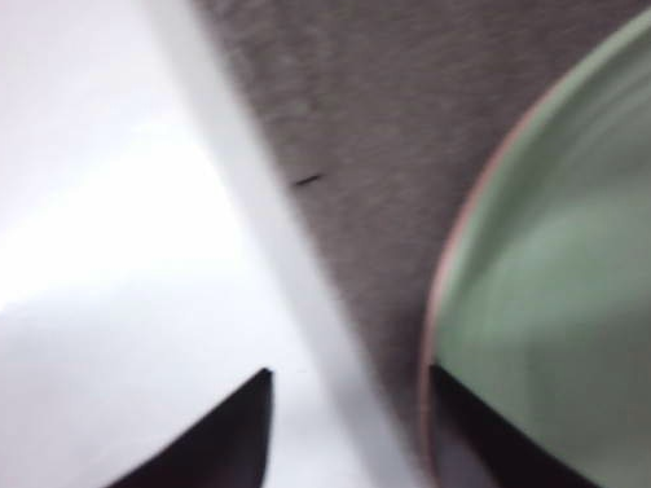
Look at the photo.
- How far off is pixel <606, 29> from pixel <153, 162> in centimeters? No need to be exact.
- 14 centimetres
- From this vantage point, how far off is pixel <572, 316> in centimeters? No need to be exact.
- 16 centimetres
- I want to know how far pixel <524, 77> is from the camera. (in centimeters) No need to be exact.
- 17 centimetres
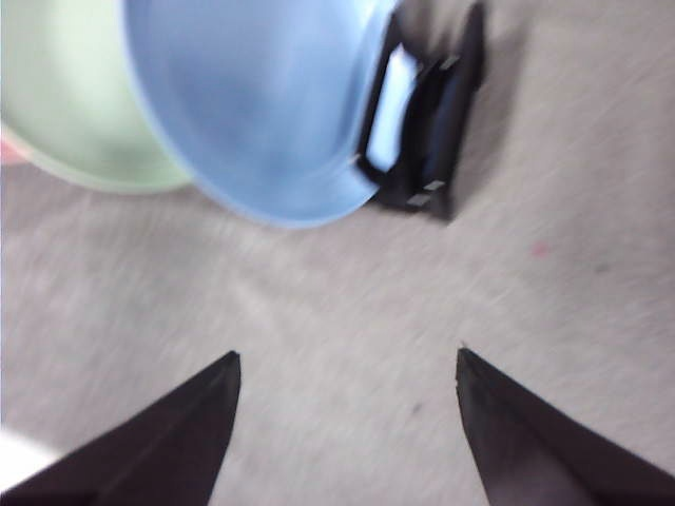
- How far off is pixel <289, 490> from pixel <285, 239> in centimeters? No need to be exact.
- 18 centimetres
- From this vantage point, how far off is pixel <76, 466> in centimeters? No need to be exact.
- 7 centimetres
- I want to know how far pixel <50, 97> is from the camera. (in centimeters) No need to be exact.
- 31 centimetres
